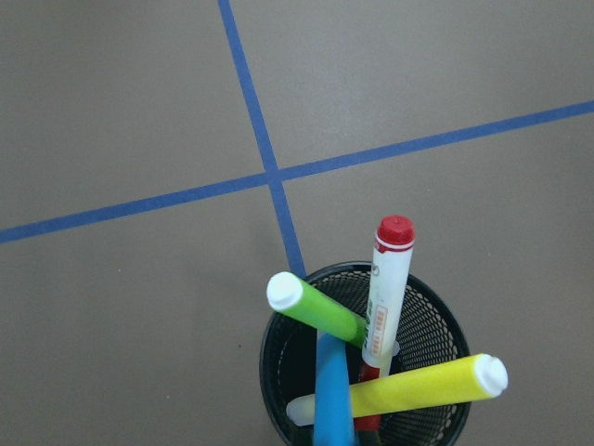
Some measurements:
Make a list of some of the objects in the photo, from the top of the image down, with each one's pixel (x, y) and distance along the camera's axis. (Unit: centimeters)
white and red marker: [394, 239], 14.5 cm
green marker: [288, 295], 15.4 cm
yellow marker: [479, 376], 14.1 cm
blue marker: [333, 422], 15.6 cm

